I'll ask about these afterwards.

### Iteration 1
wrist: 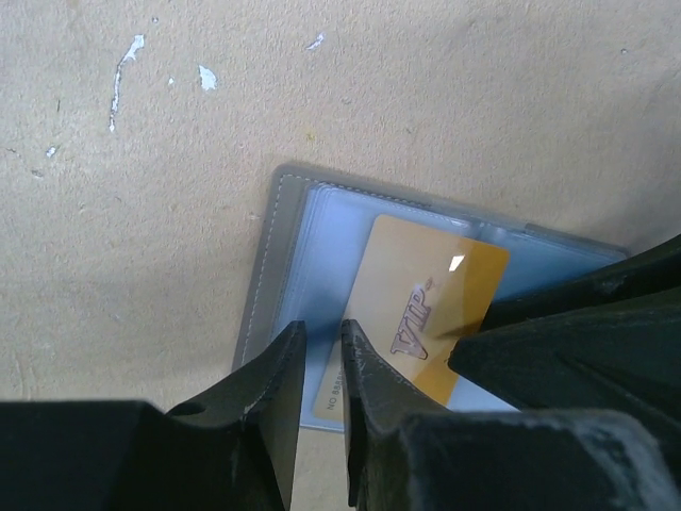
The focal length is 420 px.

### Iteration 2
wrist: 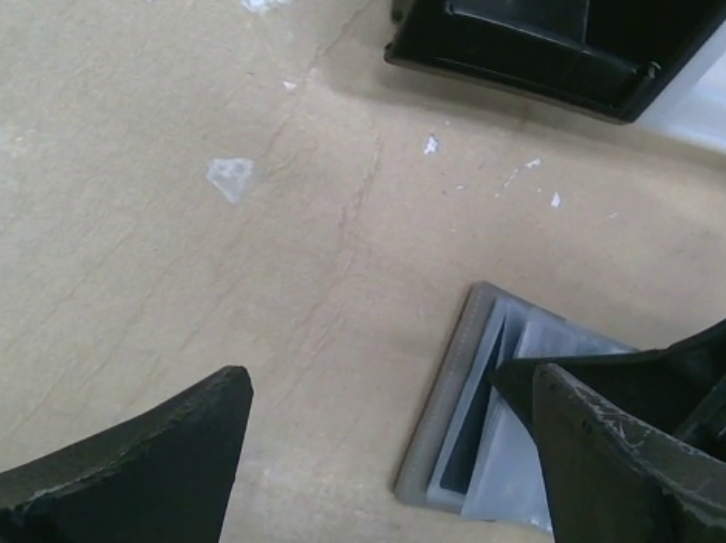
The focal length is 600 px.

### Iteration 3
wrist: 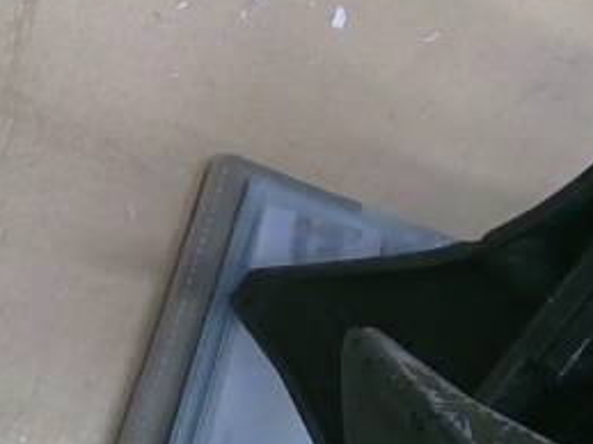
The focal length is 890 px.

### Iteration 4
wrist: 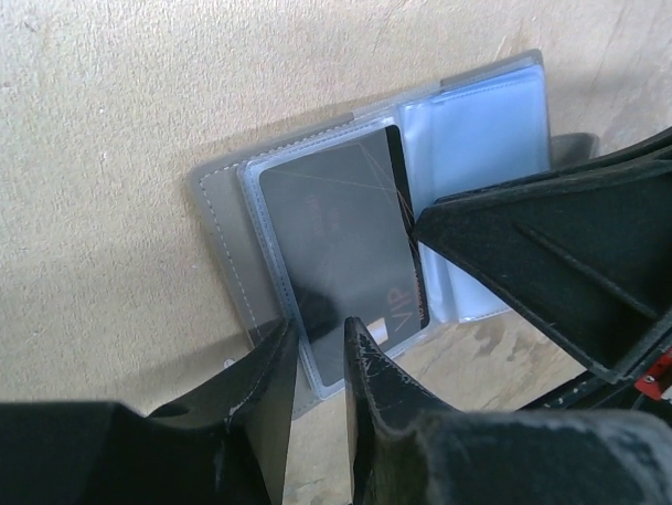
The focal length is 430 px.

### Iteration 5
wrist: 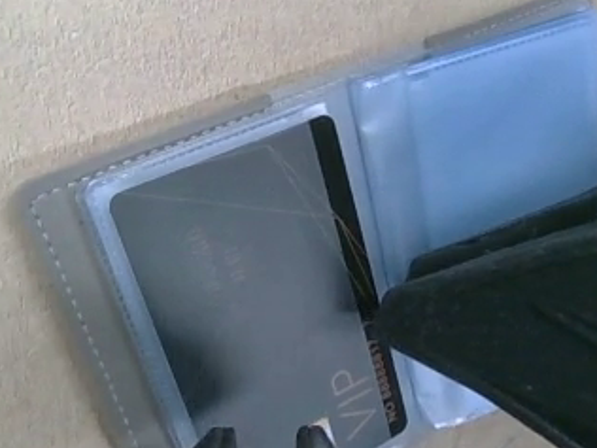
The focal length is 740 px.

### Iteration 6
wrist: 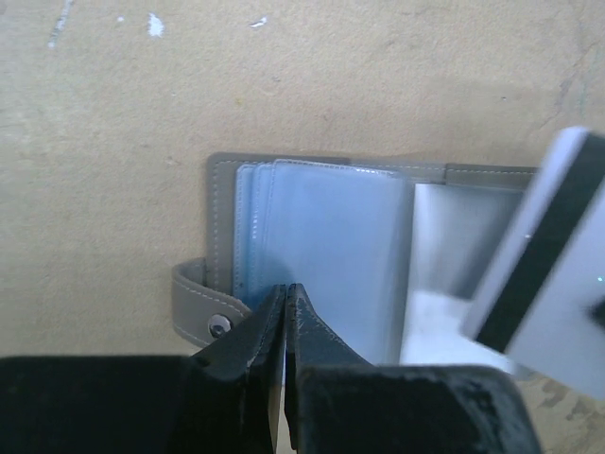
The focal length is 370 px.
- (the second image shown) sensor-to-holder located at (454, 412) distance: 26 centimetres.
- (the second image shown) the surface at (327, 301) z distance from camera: 25 centimetres.
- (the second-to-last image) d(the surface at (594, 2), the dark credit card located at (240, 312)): 13 centimetres.
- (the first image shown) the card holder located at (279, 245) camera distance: 15 centimetres.
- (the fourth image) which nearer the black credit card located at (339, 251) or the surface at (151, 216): The surface at (151, 216).
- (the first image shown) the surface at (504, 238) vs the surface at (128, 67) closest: The surface at (128, 67).
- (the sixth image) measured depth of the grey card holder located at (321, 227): 15 centimetres.
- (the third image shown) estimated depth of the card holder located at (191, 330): 25 centimetres.
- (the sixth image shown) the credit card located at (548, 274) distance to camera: 13 centimetres.
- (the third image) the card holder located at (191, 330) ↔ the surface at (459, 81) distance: 13 centimetres.
